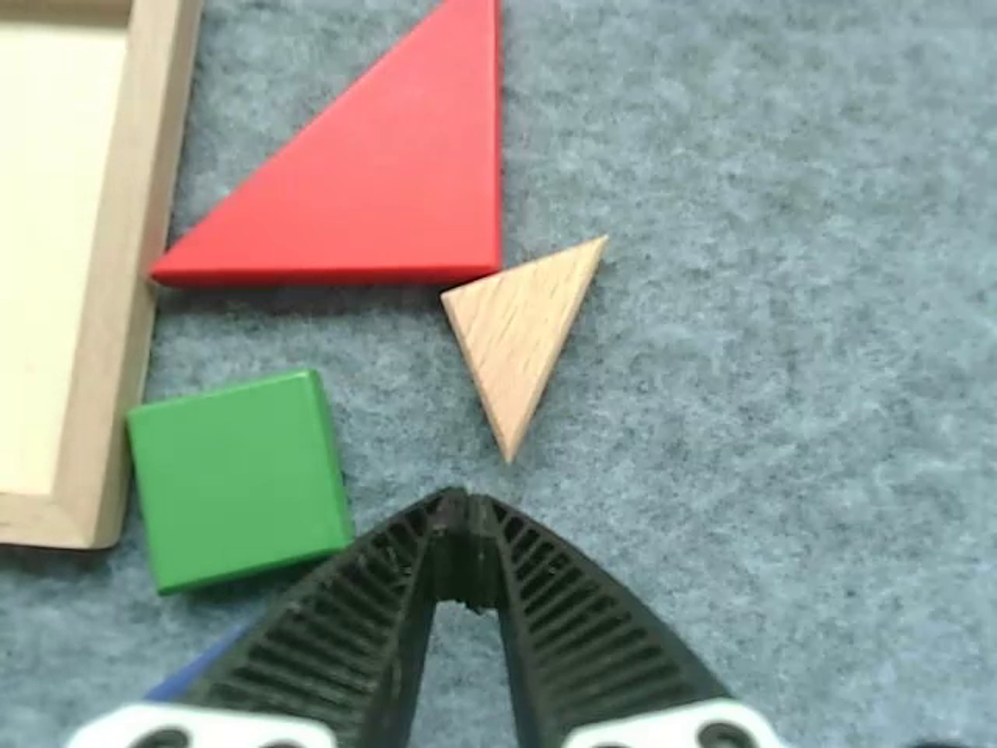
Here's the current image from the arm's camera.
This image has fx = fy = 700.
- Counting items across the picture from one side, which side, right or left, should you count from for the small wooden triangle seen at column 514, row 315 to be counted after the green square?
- left
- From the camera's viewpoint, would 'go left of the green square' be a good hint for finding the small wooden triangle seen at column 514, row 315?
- no
